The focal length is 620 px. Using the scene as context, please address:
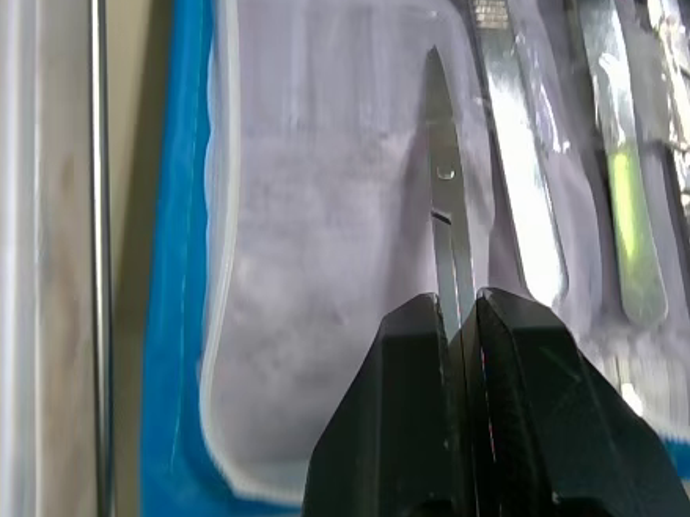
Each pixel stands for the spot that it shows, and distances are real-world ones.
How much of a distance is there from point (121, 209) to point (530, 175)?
8.7cm

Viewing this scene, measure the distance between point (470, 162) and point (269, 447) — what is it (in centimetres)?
7.1

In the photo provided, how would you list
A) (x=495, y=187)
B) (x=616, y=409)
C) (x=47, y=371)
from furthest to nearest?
1. (x=495, y=187)
2. (x=47, y=371)
3. (x=616, y=409)

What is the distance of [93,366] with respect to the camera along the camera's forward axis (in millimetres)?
105

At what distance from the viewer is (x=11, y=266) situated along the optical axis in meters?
0.131

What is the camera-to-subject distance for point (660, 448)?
0.199ft

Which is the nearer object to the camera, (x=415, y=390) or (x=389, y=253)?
(x=415, y=390)

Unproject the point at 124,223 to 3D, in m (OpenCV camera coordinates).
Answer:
(-0.045, -0.007, 0.132)

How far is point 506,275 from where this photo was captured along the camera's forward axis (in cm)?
12.7

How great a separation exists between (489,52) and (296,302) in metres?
0.072

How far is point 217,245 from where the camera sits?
0.125m

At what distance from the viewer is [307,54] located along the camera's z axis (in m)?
0.140

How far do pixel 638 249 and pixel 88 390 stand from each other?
112 mm

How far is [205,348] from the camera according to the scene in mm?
120

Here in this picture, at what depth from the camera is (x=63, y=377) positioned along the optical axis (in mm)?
106

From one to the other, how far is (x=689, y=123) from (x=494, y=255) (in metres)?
0.058

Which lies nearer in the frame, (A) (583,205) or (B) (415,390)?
(B) (415,390)

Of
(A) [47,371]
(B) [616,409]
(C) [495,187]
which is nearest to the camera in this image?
(B) [616,409]

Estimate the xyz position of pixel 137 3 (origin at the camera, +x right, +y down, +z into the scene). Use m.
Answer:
(-0.047, -0.058, 0.144)

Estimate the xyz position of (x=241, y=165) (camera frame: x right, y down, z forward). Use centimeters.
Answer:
(-2.2, -2.0, 13.4)

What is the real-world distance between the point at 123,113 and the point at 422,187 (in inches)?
2.63

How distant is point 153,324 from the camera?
0.120 metres

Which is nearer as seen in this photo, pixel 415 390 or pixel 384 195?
pixel 415 390
